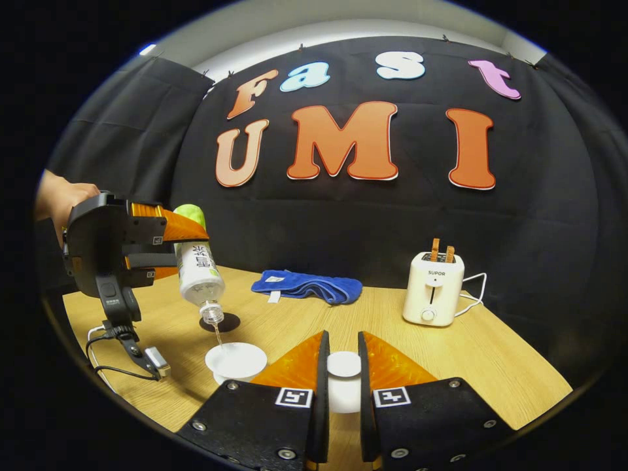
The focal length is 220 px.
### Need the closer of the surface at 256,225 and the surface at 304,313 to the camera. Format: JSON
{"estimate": "surface at 304,313"}

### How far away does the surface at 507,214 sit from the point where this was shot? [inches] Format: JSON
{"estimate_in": 14.7}

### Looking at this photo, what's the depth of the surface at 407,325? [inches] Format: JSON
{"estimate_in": 14.3}

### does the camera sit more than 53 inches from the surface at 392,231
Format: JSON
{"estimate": false}

